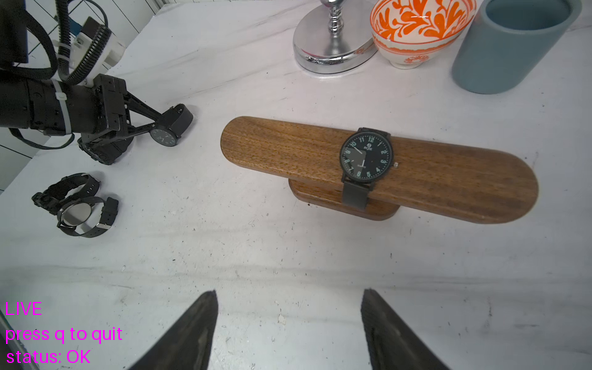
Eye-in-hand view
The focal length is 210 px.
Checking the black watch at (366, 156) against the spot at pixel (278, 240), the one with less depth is the black watch at (366, 156).
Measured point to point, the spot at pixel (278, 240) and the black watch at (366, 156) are 13.7 cm apart.
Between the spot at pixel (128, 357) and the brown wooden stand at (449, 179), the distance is 35.8 cm.
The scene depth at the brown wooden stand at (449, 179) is 14.9 cm.
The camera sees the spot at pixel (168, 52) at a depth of 48.1 cm.
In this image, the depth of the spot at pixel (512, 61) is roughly 21.5 cm.
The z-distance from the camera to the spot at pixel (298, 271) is 22.8 cm.
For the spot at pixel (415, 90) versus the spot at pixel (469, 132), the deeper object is the spot at pixel (415, 90).
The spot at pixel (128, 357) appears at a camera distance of 23.3 cm.
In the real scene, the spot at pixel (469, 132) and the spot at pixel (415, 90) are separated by 8.4 cm, point to point.
